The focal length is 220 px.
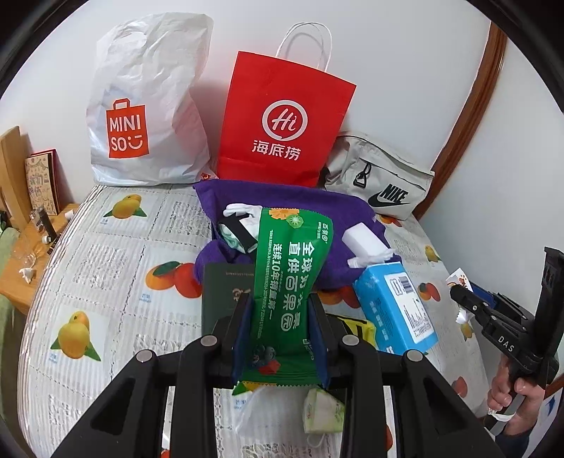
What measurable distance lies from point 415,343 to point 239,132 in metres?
0.457

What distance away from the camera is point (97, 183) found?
1.055ft

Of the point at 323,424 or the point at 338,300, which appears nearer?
the point at 323,424

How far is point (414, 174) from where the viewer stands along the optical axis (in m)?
0.488

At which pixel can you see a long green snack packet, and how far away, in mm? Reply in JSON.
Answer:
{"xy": [292, 246], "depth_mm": 100}

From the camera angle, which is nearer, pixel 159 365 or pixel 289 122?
pixel 159 365

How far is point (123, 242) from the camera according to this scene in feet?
0.879

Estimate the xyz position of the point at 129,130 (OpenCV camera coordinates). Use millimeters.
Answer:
(-232, -178, 243)

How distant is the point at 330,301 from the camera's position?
311 millimetres

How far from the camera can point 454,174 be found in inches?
21.91

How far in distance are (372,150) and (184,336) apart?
507mm

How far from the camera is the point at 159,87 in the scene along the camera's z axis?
0.706ft

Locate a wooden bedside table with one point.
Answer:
[17,265]

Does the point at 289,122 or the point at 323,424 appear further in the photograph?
the point at 289,122

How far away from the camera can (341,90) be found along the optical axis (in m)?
0.317

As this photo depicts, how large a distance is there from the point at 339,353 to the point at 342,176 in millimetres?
477

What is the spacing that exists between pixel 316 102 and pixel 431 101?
44.6 centimetres

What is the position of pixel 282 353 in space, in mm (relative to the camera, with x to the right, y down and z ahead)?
(2, 59, 107)

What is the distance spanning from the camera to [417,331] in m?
0.242

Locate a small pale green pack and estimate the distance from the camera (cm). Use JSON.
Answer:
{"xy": [322, 410], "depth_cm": 17.2}
